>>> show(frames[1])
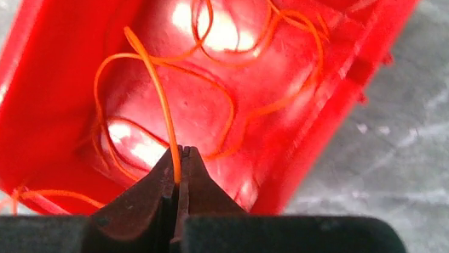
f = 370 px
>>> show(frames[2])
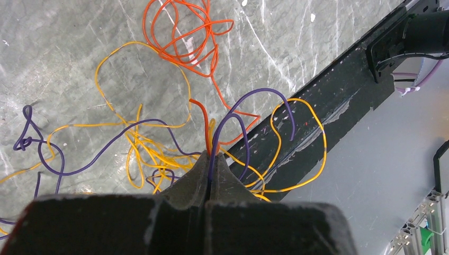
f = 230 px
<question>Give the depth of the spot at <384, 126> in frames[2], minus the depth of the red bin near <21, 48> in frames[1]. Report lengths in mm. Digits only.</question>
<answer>302</answer>
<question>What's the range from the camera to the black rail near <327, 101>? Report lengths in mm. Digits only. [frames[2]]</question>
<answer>350</answer>
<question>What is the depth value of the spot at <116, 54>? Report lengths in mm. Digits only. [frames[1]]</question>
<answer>194</answer>
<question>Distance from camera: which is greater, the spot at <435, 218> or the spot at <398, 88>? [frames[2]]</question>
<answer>spot at <435, 218></answer>
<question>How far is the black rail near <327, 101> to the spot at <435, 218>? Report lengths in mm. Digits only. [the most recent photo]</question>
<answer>586</answer>
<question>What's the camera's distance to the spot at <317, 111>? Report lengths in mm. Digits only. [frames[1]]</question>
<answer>125</answer>
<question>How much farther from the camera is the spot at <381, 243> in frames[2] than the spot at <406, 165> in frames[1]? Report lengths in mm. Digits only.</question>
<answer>346</answer>
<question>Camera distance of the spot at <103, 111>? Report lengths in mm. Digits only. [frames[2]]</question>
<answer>216</answer>
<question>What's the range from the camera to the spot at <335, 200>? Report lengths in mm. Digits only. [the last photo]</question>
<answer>413</answer>
